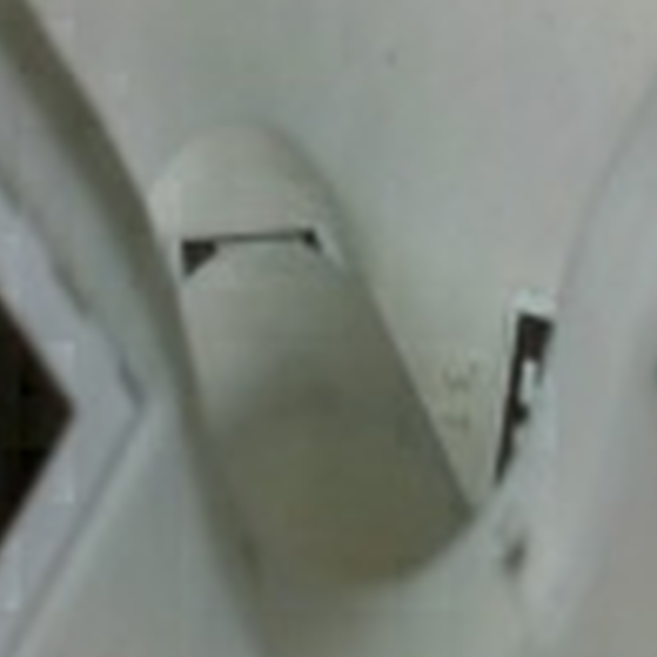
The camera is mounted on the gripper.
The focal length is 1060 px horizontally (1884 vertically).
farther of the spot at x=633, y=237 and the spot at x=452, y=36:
The spot at x=452, y=36.
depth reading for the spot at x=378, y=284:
19.3 cm.
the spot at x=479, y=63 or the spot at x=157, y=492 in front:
The spot at x=157, y=492.
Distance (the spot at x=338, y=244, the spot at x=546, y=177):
4.0 cm.
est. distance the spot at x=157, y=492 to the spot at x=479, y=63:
13.9 cm.
